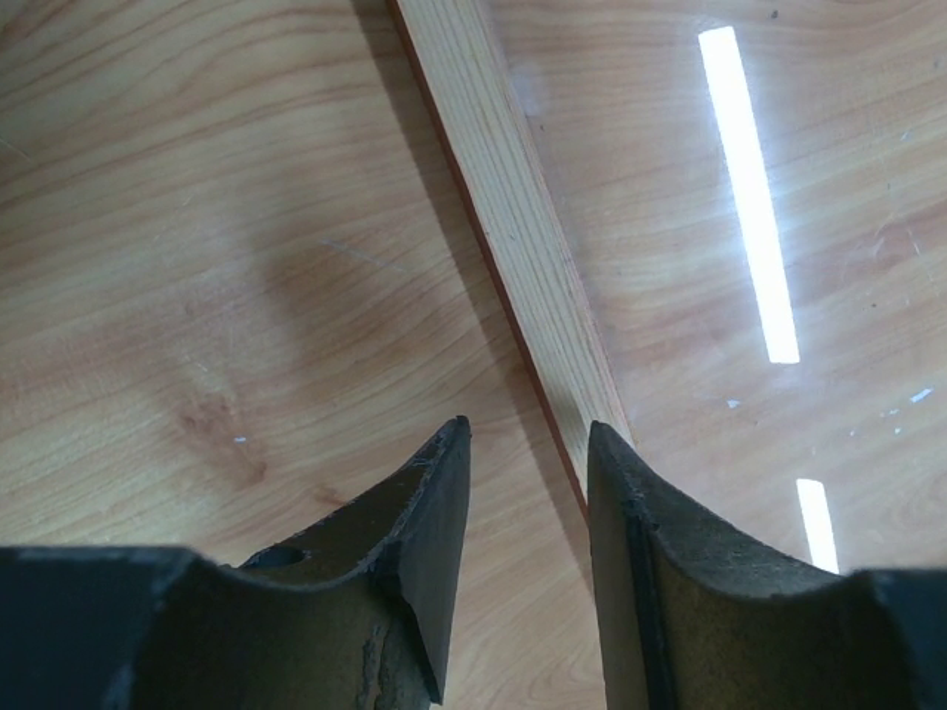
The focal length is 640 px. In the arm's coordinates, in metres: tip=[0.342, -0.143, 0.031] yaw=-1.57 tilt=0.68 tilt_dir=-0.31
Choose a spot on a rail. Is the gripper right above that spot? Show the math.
Rail: at (515, 224)
Where the gripper would land: (505, 404)
Offset right in the picture ≈ 0.002 m
Offset up in the picture ≈ 0.047 m
Picture right, in the arm's axes = (cos(yaw), sin(yaw)) = (cos(-1.57), sin(-1.57)) = (0.001, -1.000)
Picture up, in the arm's axes = (-sin(yaw), cos(yaw)) = (1.000, 0.001)
Move = offset right × picture right + offset up × picture up = 0.002 × (0.001, -1.000) + 0.047 × (1.000, 0.001) = (0.047, -0.002) m
New position = tip + move = (0.342, -0.143) + (0.047, -0.002) = (0.389, -0.145) m
Distance to move = √(0.047² + (-0.002)²) = 0.047 m
Lined up (within 0.02 m)? 0.047 ≥ 0.02, so no
